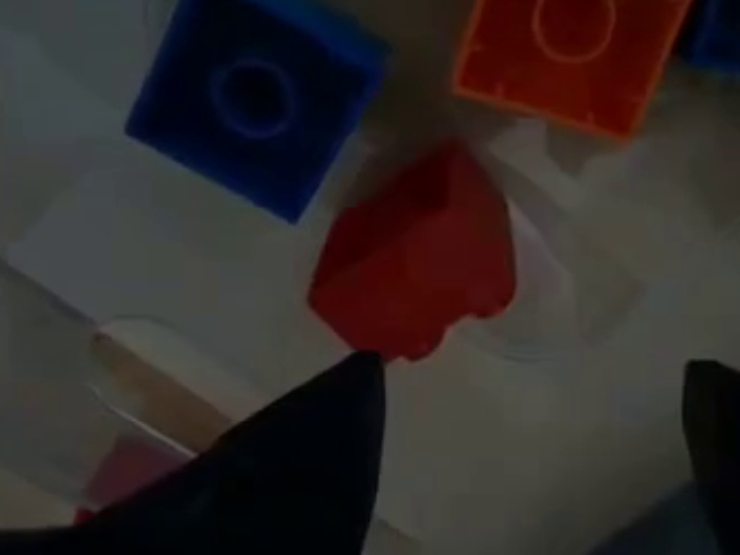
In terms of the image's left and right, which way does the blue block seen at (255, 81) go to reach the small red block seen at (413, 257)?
right

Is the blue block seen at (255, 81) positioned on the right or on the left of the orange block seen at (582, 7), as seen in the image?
left

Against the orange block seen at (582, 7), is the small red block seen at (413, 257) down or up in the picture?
down

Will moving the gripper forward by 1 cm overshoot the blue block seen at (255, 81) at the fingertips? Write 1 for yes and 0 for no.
0

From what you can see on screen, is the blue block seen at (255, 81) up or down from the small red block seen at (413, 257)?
up

